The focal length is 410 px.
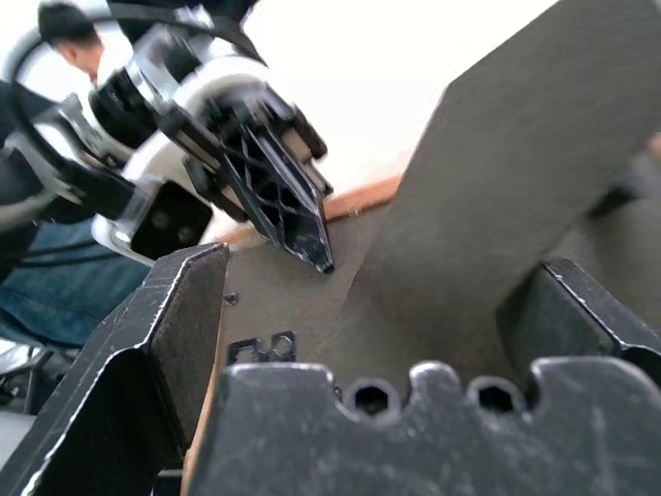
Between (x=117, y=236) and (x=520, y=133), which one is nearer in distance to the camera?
(x=520, y=133)

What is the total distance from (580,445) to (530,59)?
0.077 meters

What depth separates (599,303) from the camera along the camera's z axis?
6.9 cm

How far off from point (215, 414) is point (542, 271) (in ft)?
0.213

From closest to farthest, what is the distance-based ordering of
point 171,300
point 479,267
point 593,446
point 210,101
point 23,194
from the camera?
point 593,446
point 171,300
point 479,267
point 210,101
point 23,194

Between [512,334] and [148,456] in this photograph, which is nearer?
[148,456]

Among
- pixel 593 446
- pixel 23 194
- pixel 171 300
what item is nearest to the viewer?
pixel 593 446

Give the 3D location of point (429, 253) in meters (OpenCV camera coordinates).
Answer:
(0.026, 0.001, 0.101)

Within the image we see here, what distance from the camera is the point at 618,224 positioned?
0.124 metres

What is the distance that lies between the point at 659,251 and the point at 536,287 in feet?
0.203

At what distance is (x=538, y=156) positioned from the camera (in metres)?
0.084

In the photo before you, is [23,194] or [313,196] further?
[23,194]

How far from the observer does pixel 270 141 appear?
6.67 inches

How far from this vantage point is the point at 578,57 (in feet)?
0.262

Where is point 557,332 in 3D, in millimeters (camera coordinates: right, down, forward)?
(43, 16, 75)

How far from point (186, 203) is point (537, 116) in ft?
0.507

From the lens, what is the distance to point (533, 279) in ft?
0.268

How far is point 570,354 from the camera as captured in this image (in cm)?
7.1

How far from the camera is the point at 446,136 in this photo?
0.330ft

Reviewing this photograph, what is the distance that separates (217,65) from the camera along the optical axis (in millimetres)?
172

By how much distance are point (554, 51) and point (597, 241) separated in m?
0.068

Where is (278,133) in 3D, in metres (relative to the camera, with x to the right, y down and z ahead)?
(-0.020, -0.048, 0.172)

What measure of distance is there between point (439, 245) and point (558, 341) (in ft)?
0.111
